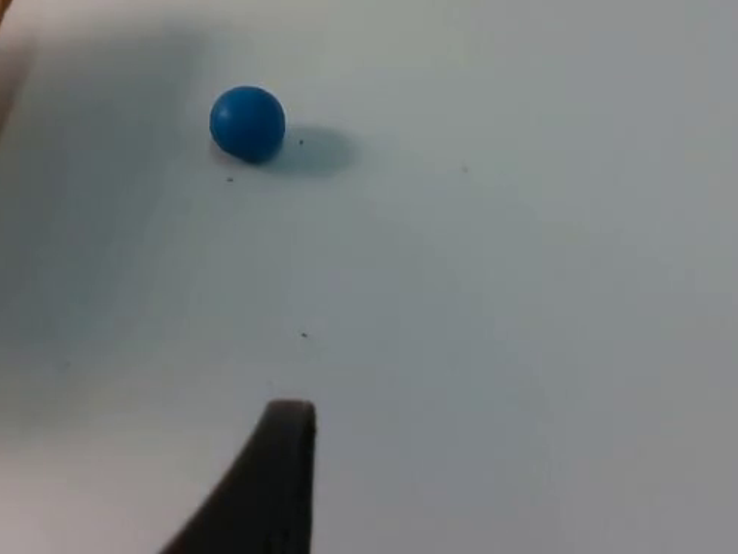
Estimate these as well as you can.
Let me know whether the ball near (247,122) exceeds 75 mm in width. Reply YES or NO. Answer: NO
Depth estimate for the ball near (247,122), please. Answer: 50.6 cm
